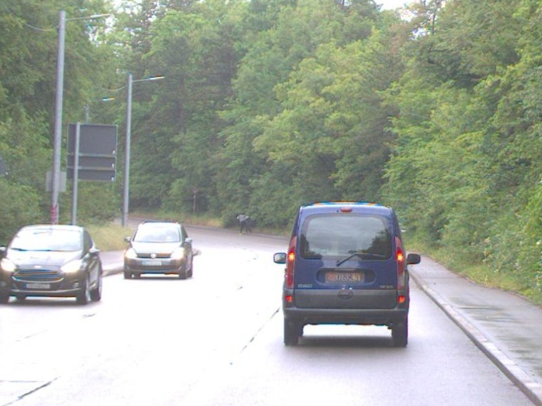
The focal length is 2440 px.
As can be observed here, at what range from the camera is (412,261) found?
3037cm

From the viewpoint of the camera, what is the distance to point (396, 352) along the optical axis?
29783 mm

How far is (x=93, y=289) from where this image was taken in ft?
151

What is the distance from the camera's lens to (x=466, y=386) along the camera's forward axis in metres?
23.6

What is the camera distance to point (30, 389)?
22.5 meters
